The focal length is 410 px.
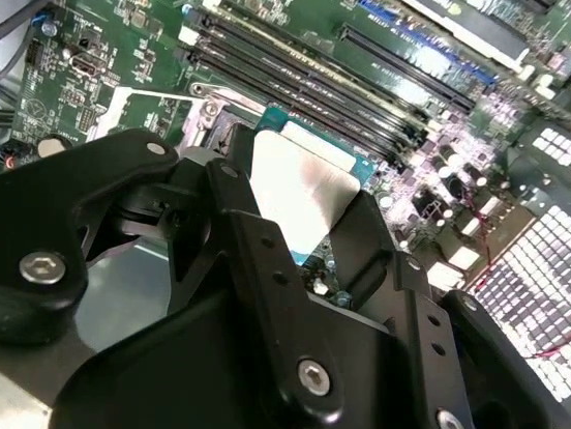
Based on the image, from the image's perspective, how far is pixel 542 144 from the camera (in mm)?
240

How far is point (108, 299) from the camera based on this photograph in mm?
242

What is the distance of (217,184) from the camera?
0.343 feet

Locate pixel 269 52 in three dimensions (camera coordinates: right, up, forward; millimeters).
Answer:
(-9, 91, 227)

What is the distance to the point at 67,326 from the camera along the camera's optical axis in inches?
2.58

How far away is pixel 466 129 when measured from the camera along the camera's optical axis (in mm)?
256

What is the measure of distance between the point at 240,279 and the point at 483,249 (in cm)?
23.9

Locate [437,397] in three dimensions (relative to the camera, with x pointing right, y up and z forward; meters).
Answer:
(0.027, -0.033, 0.076)

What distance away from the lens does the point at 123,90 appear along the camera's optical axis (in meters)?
0.190

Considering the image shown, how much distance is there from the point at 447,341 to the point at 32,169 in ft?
0.313

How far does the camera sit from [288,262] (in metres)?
0.087

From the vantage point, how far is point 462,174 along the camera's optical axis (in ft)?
0.889

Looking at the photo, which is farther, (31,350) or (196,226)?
(196,226)

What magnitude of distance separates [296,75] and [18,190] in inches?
7.37

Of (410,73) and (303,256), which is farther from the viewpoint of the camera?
(410,73)

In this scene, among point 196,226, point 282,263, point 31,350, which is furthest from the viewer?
point 196,226

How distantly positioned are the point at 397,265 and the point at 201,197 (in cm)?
6.0

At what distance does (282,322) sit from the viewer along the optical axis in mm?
71

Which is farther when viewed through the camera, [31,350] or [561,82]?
[561,82]

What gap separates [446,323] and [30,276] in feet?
0.288

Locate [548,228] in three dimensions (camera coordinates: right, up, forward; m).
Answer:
(0.151, -0.008, 0.239)

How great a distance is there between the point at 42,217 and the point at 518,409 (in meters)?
0.105

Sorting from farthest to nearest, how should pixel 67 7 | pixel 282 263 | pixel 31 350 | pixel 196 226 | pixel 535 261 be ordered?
pixel 535 261 → pixel 67 7 → pixel 196 226 → pixel 282 263 → pixel 31 350
